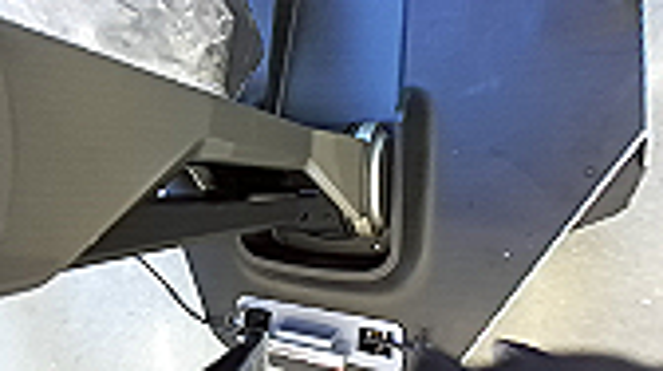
Tell me the distance between the camera and point (309, 140). Answer in inches. It's 10.7 in away.
In this picture, how far from the camera is point (183, 144) (inches)? Close to 6.5 in.
Depth reading at point (491, 286) (inches)? That's 13.9 in.
Which one is farther, camera-wise: point (163, 199) or point (609, 203)? Point (609, 203) is the farther one.
Find the distance between point (84, 179) and the camera. Answer in inches. Point (84, 179) sits about 5.2 in away.
distance camera point (25, 278)
Answer in inches. 4.8 in, roughly.
